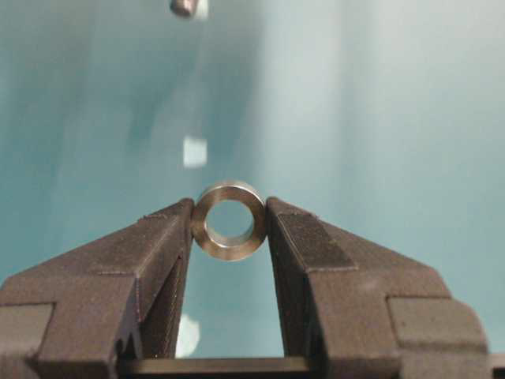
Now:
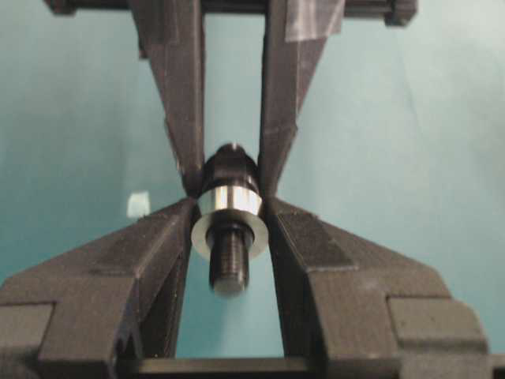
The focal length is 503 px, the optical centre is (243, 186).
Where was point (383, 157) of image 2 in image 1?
out of view
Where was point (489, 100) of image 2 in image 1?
out of view
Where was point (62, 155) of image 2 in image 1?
out of view
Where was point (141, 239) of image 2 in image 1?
on the gripper
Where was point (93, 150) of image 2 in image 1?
out of view
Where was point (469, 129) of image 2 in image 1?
out of view
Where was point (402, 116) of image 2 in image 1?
out of view
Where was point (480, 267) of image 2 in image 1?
out of view
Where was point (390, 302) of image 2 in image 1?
on the gripper
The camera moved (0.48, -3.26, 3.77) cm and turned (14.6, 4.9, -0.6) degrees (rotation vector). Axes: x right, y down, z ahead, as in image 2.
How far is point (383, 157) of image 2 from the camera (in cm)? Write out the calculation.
In image 1: out of view, so can't triangulate
Depth by eye: about 28.6 cm
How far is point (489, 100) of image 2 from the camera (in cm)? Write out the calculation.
In image 1: out of view, so can't triangulate
Depth by eye: about 33.2 cm
